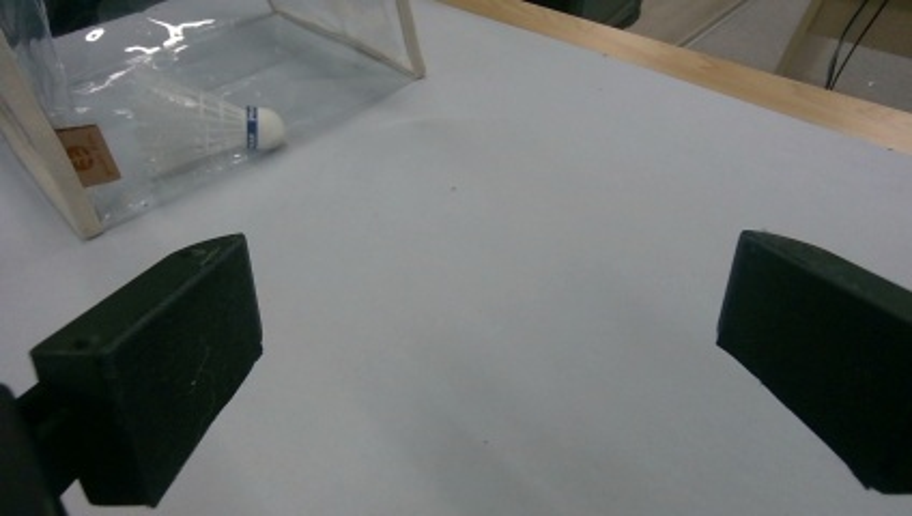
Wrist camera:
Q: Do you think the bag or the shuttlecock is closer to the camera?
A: The bag.
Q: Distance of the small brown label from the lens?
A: Approximately 23.6 centimeters.
